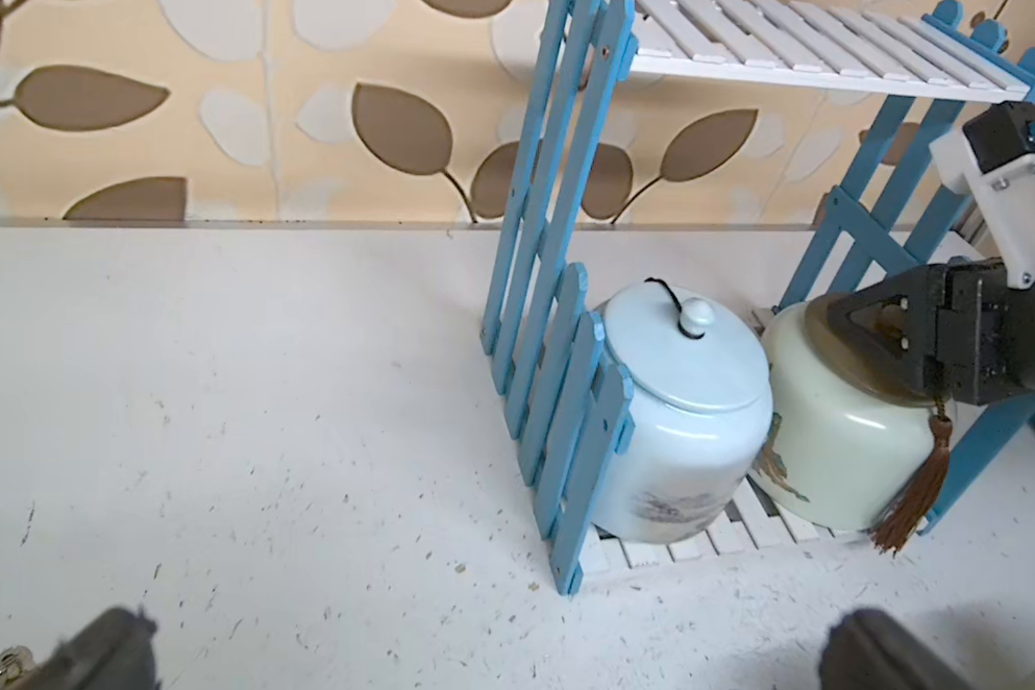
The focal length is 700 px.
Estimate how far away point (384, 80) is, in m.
0.609
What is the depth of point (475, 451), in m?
0.482
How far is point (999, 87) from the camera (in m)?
0.424
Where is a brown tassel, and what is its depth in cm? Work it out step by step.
Position in the image: (912, 504)
Edge pixels: (886, 552), (951, 421)
Apparent size = √((951 − 886)² + (552 − 421)²) = 146 px
Physical size ≈ 9.4 cm
Depth = focal length × physical size / apparent size = 700 × 9.4 / 146 = 45.1 cm
